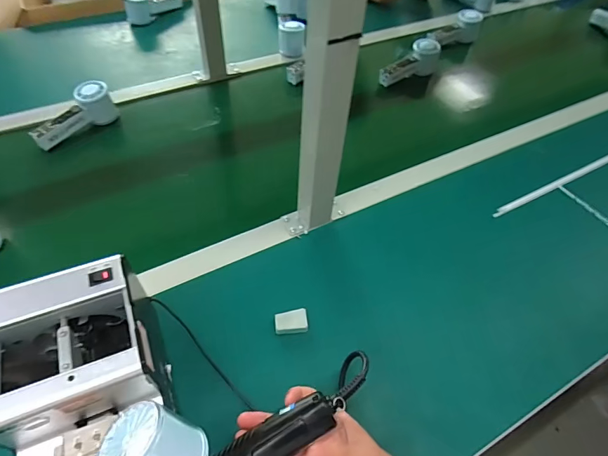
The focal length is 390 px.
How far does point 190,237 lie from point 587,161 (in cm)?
93.4

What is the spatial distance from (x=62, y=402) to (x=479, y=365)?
0.457 meters

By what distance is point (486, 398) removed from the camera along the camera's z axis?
47.0 cm

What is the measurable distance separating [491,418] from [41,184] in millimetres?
805

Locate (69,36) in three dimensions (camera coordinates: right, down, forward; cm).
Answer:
(-57.4, -46.9, 96.0)

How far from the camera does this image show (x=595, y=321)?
1.727 ft

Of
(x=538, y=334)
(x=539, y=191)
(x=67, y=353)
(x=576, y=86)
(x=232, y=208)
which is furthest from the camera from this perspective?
(x=576, y=86)

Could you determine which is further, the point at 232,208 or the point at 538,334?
the point at 232,208

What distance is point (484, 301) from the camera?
0.543 meters

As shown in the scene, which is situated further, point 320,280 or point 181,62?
point 181,62

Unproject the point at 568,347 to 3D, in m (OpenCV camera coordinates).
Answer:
(0.343, 0.155, 0.508)

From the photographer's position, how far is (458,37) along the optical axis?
995 millimetres

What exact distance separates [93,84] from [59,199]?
231mm

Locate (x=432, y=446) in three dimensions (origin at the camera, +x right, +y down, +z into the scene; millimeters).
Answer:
(140, 238, 427)

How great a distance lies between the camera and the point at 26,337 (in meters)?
0.364

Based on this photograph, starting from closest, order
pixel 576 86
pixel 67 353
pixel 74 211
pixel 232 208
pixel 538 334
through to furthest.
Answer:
pixel 67 353
pixel 538 334
pixel 74 211
pixel 232 208
pixel 576 86

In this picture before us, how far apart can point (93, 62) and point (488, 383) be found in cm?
105.8

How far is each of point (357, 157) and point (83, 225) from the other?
97.3 cm

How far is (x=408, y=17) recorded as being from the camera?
3.757 feet

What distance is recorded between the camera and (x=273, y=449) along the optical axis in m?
0.350

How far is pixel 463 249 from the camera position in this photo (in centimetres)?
58.5

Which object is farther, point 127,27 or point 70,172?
point 127,27

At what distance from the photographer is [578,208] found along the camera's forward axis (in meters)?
0.647
